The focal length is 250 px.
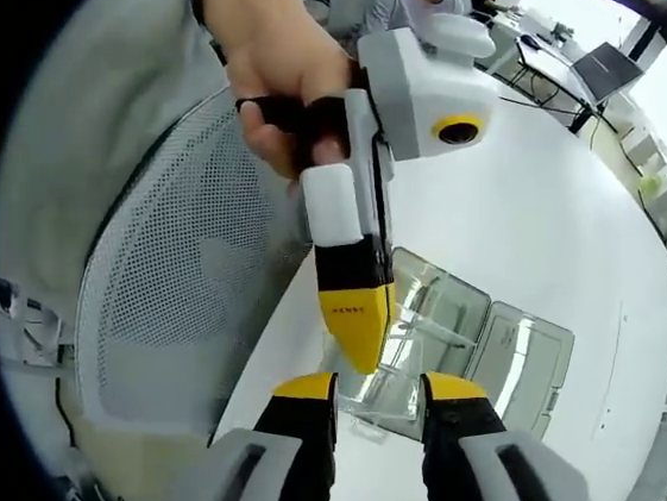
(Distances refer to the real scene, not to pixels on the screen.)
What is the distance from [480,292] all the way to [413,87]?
0.209 meters

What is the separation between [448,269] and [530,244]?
15.5cm

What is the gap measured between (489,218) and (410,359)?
221 mm

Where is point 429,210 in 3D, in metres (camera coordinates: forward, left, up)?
(0.302, -0.122, 0.053)

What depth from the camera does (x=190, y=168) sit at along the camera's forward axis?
0.604 ft

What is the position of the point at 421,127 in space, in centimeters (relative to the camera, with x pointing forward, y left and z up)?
(11.1, -4.3, 6.3)

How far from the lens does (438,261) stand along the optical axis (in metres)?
0.278

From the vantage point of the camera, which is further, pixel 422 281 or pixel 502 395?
pixel 422 281

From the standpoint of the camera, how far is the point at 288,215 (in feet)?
0.949

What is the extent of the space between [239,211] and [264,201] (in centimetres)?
3.2

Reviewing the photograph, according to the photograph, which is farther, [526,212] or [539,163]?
[539,163]

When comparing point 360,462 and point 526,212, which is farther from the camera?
point 526,212

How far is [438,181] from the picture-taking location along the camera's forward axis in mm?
319

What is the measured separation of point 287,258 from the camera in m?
0.300

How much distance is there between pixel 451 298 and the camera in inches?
10.17

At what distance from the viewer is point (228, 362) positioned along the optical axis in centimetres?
24.8

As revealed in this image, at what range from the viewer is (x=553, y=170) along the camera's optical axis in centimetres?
34.2

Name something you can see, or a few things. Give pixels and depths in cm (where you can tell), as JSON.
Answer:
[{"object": "open lid", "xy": [523, 365], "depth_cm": 18.3}, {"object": "box", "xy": [446, 330]}, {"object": "grey mesh chair", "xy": [167, 306]}]
